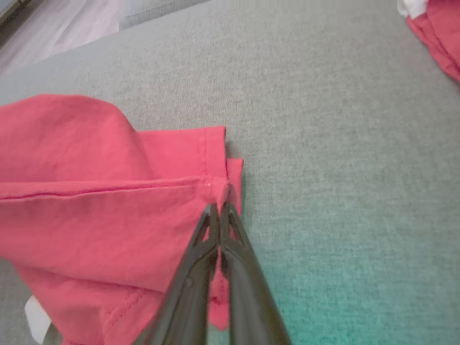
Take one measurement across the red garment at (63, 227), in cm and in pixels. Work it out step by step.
Real size ~ 12.7 cm
Opposite edges: (46, 311), (90, 98)
Size in pixels = sqrt((90 - 46)**2 + (311 - 98)**2) = 217 px
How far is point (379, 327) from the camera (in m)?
0.096
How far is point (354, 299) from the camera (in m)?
0.102
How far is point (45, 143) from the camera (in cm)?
13.9
